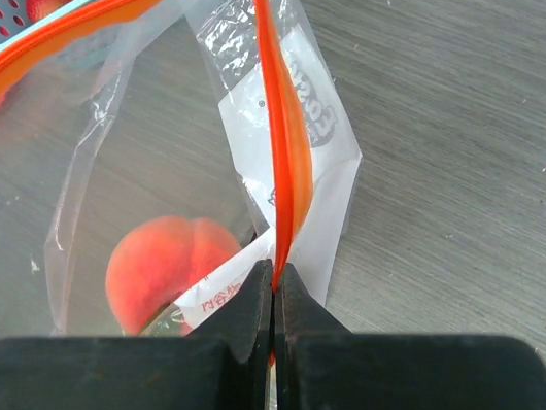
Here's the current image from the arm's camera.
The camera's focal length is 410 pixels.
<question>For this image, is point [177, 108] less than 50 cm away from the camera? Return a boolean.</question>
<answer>true</answer>
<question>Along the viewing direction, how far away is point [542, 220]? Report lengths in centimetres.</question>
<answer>25.8</answer>
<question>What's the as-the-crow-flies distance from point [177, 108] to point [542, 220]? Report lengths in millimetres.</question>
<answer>282</answer>
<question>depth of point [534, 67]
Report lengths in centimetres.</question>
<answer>25.7</answer>
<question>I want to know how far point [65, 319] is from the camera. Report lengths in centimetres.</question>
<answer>38.7</answer>
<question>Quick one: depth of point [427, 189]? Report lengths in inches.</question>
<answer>11.0</answer>
